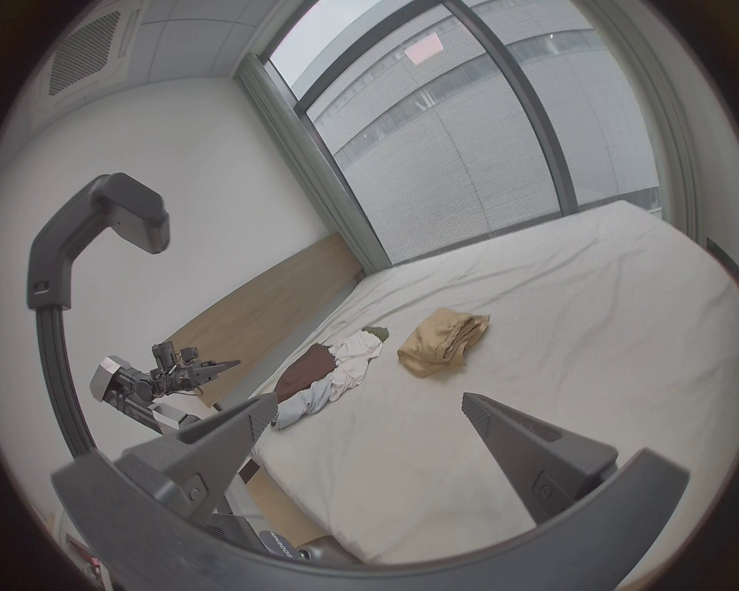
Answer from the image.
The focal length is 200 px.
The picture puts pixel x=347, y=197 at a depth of 145 centimeters.
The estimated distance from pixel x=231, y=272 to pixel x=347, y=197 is 98 centimeters.
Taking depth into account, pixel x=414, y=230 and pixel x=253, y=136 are 154 centimeters apart.
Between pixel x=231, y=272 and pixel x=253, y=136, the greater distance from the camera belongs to pixel x=253, y=136.
